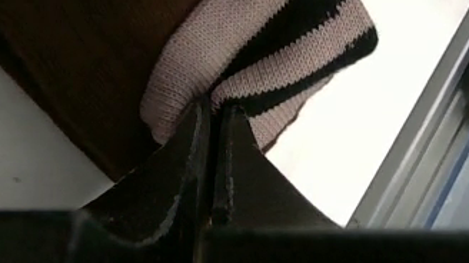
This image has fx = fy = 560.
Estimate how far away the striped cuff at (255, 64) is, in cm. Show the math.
Real span ≈ 3.9 cm
Edges: (200, 3), (297, 111)
Apparent span = √((297 - 200)² + (111 - 3)²) = 145 px
Distance from the camera = focal length · real span / apparent span = 560 · 3.9 / 145 = 15.1 cm
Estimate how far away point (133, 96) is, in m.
0.135
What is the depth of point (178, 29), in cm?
13.7
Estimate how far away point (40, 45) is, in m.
0.117
